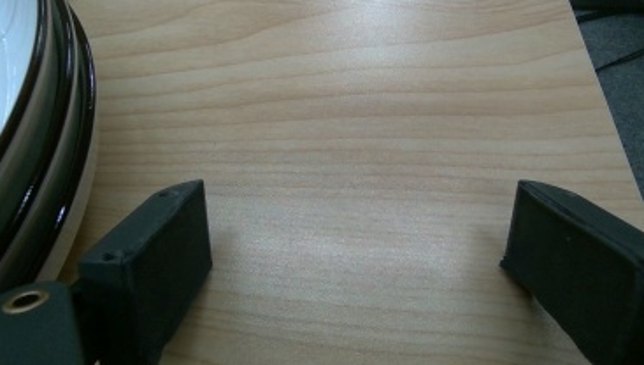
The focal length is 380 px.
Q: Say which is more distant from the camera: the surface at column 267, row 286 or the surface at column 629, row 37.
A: the surface at column 629, row 37
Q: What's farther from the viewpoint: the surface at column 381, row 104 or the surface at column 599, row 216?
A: the surface at column 381, row 104
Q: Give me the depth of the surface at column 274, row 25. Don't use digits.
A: one hundred forty-eight millimetres
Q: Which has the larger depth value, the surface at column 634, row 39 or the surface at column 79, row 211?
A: the surface at column 634, row 39
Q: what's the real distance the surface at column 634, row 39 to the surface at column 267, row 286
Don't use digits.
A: one thousand four hundred sixty-seven millimetres
